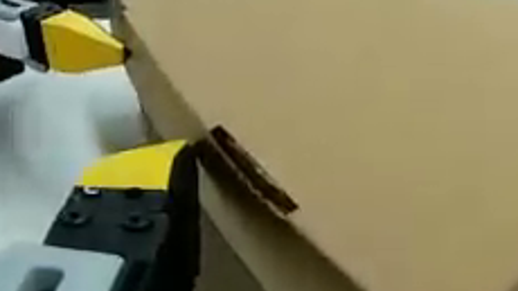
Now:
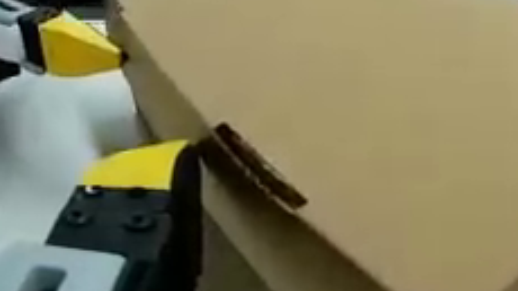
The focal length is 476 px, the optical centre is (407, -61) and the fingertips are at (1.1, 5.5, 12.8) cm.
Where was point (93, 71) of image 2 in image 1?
[96, 67]
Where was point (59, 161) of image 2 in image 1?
[62, 158]
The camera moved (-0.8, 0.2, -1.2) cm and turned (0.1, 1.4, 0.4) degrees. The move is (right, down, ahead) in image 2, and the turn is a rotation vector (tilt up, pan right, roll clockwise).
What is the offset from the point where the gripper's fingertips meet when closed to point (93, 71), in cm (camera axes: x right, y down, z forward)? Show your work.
Same point in image 1: (96, 67)
Lens distortion: too large to triangulate
Estimated depth ≈ 19.6 cm
Right of the camera ≈ -16.0 cm
Down from the camera ≈ 6.7 cm
From the fingertips = (right, down, depth) - fingertips = (-16.0, 6.7, 19.6) - (1.1, 5.5, 12.8) = (-17.1, 1.2, 6.8) cm
If I closed now, would that point be between the fingertips? no
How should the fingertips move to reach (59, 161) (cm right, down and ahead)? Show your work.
Same point in image 1: (62, 158)
Lens distortion: too large to triangulate
Estimated depth ≈ 20.5 cm
Right of the camera ≈ -21.0 cm
Down from the camera ≈ 13.3 cm
From the fingertips = (right, down, depth) - fingertips = (-21.0, 13.3, 20.5) - (1.1, 5.5, 12.8) = (-22.1, 7.8, 7.7) cm
If I closed now, would that point be between the fingertips? no
